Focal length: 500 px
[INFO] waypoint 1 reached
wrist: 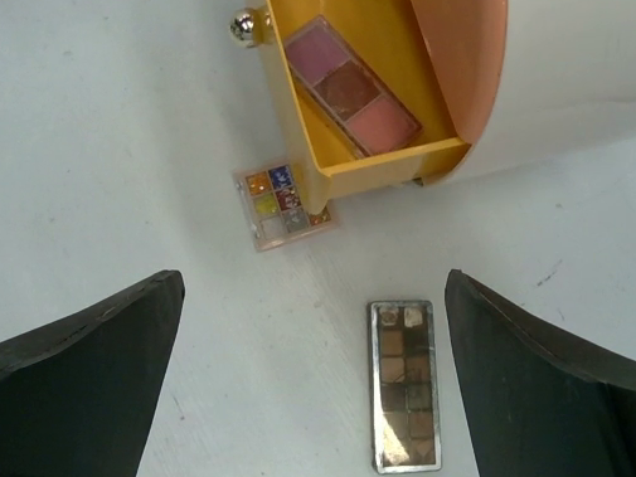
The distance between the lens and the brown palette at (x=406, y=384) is three hundred eighty-six millimetres.
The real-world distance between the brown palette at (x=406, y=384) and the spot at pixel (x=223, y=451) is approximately one hundred forty-seven millimetres.
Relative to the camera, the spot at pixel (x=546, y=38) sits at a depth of two hundred six millimetres.
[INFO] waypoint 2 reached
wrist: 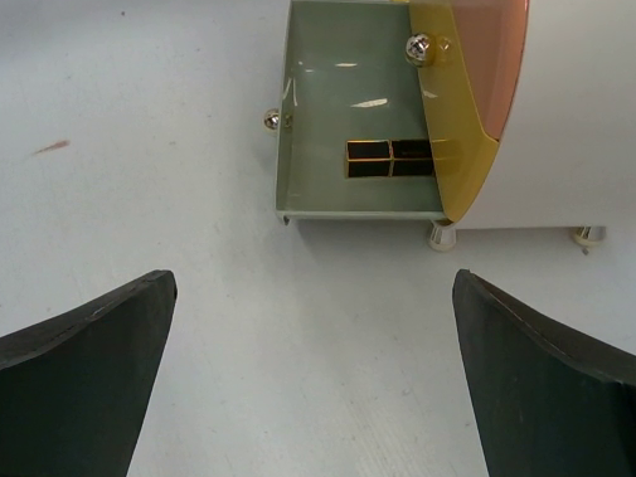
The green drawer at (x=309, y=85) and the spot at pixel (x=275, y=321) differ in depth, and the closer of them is the spot at pixel (x=275, y=321).
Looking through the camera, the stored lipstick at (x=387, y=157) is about three hundred ninety-six millimetres away.
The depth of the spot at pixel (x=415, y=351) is three hundred sixty-five millimetres.
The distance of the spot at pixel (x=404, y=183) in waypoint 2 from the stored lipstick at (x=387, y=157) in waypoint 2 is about thirty-three millimetres.
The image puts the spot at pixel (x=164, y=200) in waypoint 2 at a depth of four hundred twenty-eight millimetres.
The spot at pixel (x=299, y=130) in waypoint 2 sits four hundred thirty-five millimetres from the camera.
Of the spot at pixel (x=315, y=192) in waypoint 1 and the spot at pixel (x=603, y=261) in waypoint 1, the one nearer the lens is the spot at pixel (x=315, y=192) in waypoint 1.
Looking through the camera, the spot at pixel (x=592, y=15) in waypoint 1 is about two hundred five millimetres away.
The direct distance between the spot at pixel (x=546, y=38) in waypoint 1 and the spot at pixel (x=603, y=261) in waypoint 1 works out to two hundred ninety-two millimetres.
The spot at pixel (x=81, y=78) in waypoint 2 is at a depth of four hundred ninety-seven millimetres.
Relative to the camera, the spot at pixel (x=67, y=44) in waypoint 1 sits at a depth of four hundred twenty millimetres.
